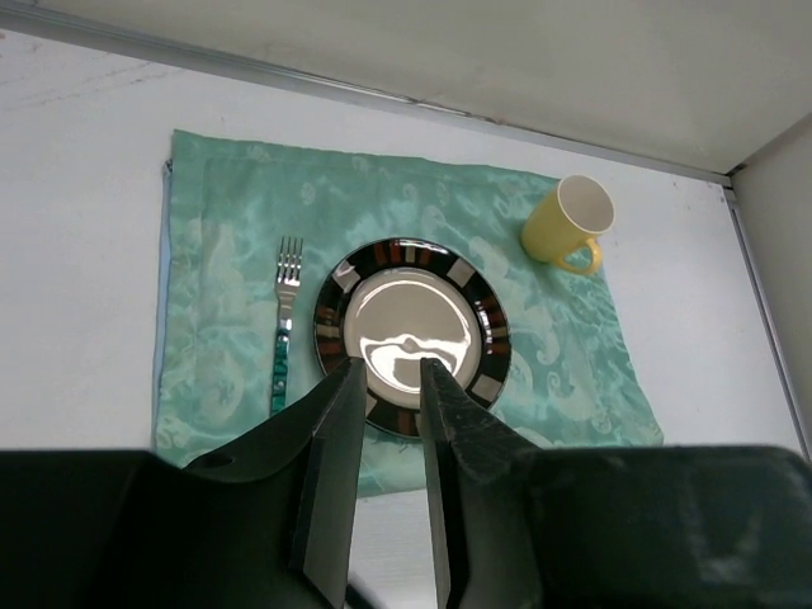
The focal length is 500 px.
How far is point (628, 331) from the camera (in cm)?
66.2
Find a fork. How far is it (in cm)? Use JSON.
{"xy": [288, 265], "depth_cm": 52.3}
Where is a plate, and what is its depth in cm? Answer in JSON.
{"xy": [401, 301], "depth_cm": 55.5}
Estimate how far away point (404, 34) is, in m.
0.593
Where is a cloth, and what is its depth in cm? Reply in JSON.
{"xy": [244, 196], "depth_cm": 53.4}
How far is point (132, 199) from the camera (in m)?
0.500
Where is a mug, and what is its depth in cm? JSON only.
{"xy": [576, 212], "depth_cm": 60.9}
